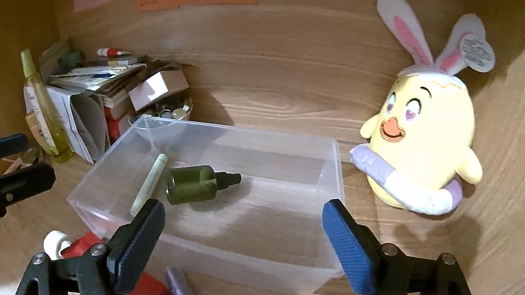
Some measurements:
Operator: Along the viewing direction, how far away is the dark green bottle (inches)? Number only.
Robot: 9.8
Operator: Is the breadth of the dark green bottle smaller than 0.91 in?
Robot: nope
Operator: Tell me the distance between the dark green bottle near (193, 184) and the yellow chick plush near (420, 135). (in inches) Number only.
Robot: 10.0
